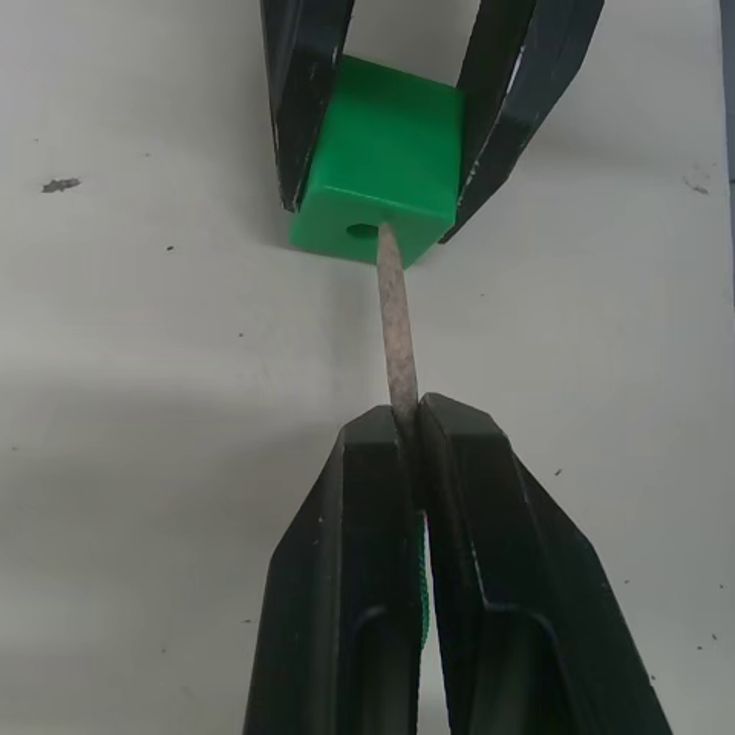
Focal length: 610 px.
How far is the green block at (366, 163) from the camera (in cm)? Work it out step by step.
Actual span ≈ 2.7 cm
Edges: (316, 149), (457, 191)
Span in pixels = sqrt((457 - 316)^2 + (191 - 149)^2) = 147 px
Distance = focal length * actual span / span in pixels = 610 * 2.7 / 147 = 11.2 cm
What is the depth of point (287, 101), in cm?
9.8
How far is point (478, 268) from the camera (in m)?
0.137
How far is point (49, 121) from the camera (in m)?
0.124
